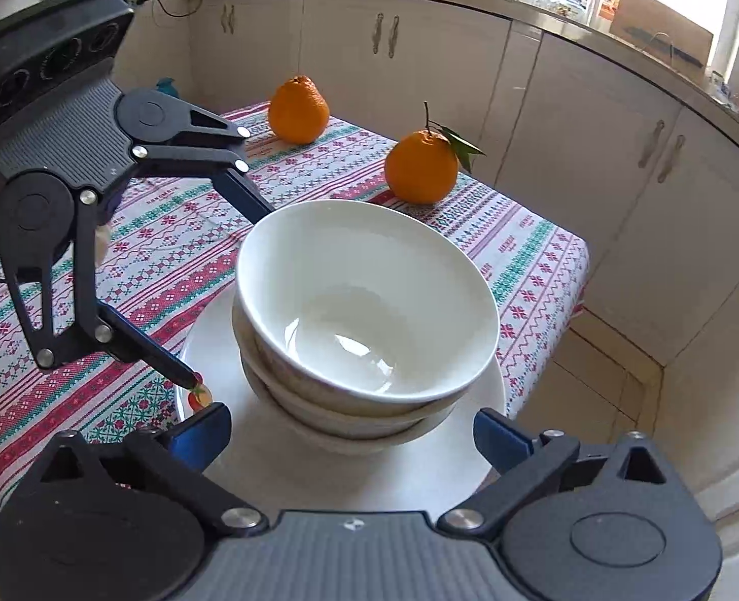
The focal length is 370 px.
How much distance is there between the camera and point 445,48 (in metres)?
0.872

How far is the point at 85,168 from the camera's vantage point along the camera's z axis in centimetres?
13.2

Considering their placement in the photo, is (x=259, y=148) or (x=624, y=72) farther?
(x=624, y=72)

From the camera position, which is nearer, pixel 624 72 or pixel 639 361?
pixel 624 72

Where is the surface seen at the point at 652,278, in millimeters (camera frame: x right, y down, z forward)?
(781, -73, 827)

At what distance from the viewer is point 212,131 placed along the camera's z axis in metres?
0.191

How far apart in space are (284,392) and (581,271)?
1.270 feet

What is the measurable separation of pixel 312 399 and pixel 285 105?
16.80 inches

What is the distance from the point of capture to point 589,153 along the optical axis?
79.4 centimetres

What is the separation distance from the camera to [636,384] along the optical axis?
96.5 cm

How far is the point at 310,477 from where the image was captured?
17.9 centimetres

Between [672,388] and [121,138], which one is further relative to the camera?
[672,388]

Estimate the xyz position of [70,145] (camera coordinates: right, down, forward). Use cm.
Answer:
(-14.0, -7.7, 12.6)

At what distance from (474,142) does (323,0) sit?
71.3 centimetres

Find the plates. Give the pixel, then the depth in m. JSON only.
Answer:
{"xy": [418, 471], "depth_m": 0.184}

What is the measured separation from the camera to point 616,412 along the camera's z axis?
0.893m

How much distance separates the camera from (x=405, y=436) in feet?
0.450

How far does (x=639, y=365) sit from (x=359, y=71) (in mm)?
1293
